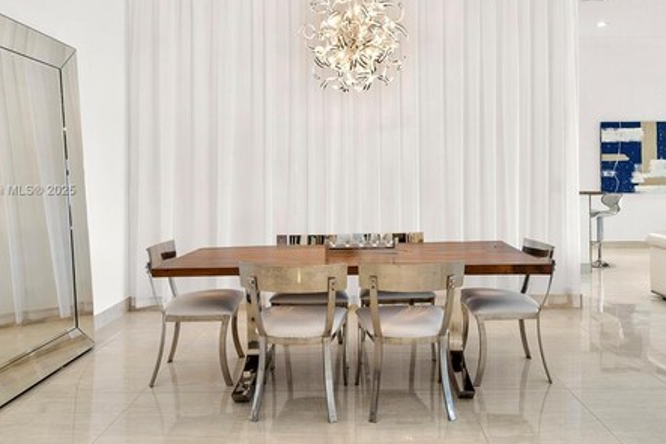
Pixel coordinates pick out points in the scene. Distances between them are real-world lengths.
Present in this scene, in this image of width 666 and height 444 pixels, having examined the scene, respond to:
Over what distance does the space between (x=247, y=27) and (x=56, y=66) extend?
6.33 ft

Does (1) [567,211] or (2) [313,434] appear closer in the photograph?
(2) [313,434]

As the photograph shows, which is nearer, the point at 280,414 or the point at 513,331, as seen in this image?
the point at 280,414

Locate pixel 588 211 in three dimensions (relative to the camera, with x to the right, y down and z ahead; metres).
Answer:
(3.79, -0.16, 8.81)

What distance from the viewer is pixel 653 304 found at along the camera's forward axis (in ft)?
18.1

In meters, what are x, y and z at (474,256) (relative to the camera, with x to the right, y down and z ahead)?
(0.79, 0.19, 3.35)

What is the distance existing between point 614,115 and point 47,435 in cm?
901

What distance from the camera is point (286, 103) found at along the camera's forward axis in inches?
216

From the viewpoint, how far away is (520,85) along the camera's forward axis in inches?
212

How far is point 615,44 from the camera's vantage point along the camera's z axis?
922 centimetres

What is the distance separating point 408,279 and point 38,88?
8.46 ft

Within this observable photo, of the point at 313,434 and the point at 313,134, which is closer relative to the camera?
the point at 313,434

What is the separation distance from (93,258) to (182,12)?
231 centimetres

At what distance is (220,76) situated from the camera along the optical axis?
17.9 ft

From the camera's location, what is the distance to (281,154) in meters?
5.51

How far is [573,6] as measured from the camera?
5.33 meters

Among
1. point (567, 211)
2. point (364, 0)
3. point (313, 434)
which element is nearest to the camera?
point (313, 434)

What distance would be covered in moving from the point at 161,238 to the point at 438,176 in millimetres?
2546

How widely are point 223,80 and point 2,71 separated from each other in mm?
2297

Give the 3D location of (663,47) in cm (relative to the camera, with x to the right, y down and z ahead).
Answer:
(522, -275, 920)

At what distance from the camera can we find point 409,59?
17.8ft

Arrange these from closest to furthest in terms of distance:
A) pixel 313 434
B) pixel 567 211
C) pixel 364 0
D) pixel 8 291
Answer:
1. pixel 313 434
2. pixel 8 291
3. pixel 364 0
4. pixel 567 211

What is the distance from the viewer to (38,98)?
12.3 feet
